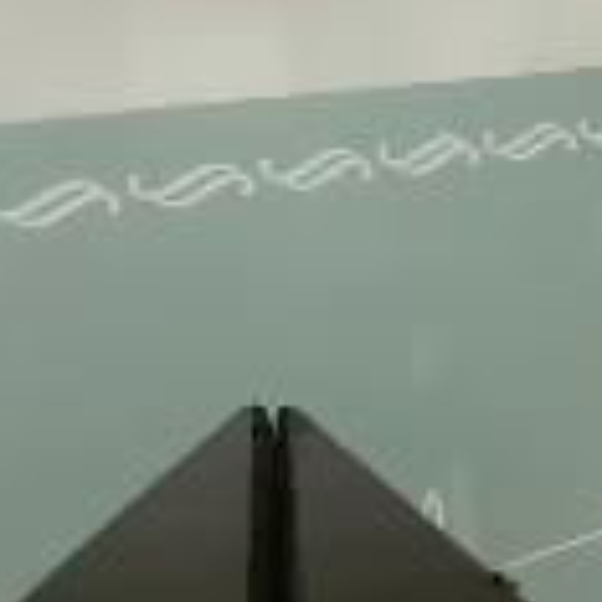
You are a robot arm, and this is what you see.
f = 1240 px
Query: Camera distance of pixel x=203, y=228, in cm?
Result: 28.5 cm
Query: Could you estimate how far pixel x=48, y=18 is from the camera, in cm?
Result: 26.3 cm
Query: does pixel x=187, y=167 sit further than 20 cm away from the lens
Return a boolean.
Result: true
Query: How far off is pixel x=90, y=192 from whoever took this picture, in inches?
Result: 10.6 in
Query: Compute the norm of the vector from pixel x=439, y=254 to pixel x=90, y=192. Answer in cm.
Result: 9.7 cm
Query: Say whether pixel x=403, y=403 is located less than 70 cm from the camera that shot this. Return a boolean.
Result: true
